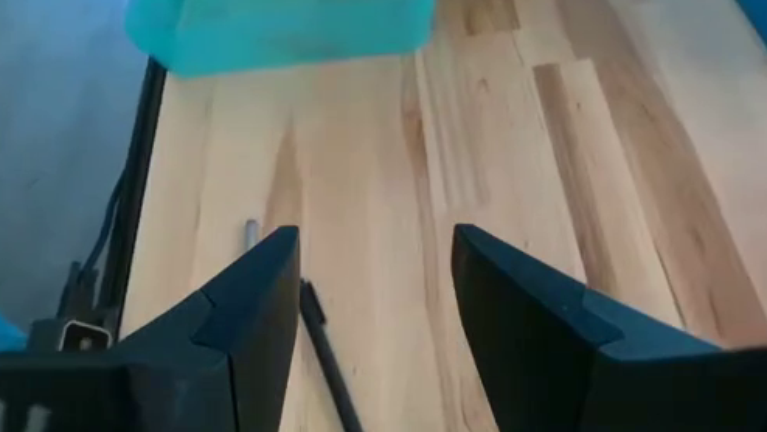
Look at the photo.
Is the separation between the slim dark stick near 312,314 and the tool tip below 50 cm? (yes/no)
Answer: Yes
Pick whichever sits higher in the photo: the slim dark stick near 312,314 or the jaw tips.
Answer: The jaw tips
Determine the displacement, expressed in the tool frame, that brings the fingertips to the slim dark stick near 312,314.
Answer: Left 2.5 cm, then down 15.3 cm, then forward 17.6 cm
